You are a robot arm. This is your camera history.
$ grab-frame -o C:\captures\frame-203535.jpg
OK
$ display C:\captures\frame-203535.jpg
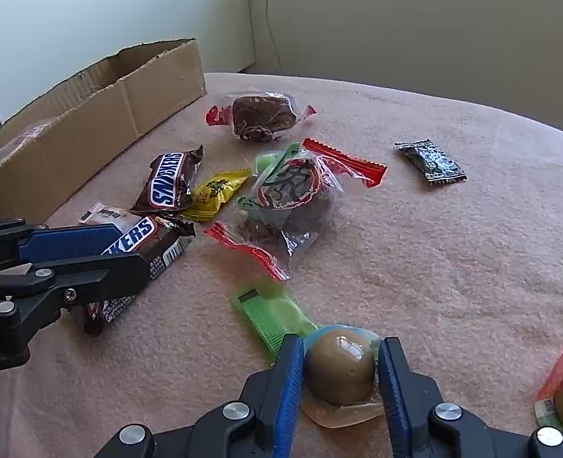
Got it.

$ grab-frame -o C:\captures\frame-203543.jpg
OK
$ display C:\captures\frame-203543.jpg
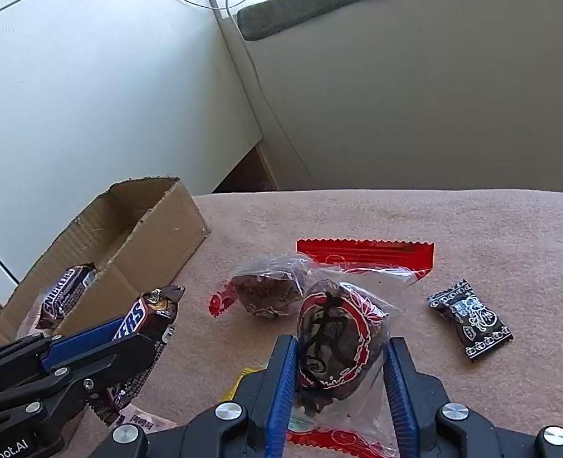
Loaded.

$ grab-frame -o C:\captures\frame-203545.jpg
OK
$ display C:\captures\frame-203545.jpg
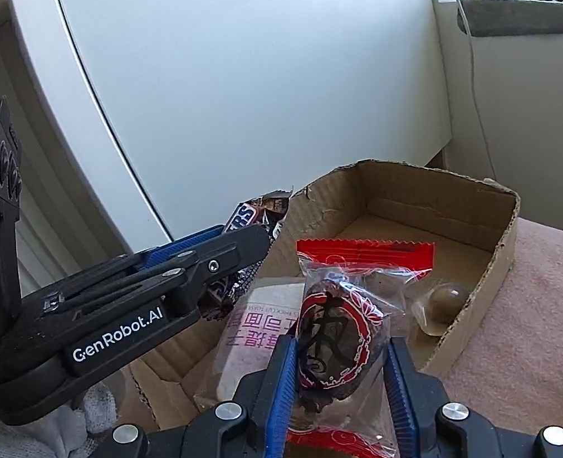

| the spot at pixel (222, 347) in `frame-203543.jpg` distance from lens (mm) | 220 |
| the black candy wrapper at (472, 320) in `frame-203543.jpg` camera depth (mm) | 158 |
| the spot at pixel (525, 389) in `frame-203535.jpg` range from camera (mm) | 97 |
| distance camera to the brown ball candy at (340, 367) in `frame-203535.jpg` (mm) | 106 |
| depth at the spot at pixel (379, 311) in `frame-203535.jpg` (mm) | 139 |
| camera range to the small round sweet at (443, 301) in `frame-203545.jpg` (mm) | 199 |
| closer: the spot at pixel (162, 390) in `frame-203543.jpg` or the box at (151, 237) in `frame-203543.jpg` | spot at pixel (162, 390) in `frame-203543.jpg` |
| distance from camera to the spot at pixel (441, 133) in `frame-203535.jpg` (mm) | 237 |
